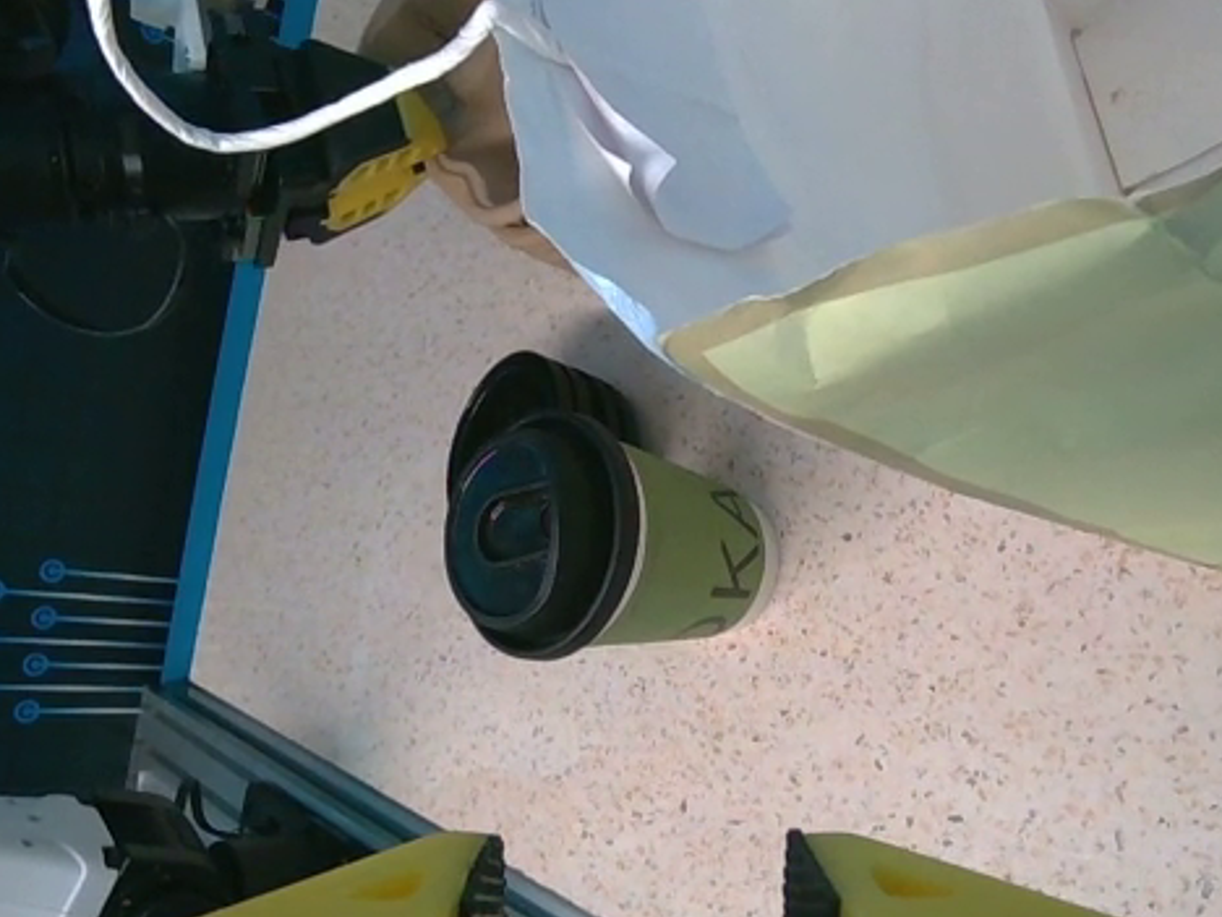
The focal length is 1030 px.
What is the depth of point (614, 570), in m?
0.337
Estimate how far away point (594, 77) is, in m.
0.154
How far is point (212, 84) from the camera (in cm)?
38.4
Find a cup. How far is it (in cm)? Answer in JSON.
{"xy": [586, 542], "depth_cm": 33.5}
